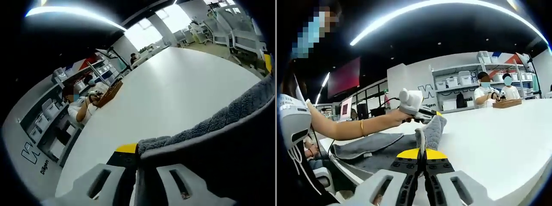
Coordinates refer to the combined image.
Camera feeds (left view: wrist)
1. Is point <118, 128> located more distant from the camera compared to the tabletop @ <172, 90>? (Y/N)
Y.
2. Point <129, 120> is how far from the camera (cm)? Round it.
That's 34 cm.
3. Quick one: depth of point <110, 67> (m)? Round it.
That's 4.19 m.
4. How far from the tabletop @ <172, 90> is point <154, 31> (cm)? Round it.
Roughly 565 cm.
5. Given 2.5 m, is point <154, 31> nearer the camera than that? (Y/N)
N.
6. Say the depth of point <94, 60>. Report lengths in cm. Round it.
Roughly 405 cm.
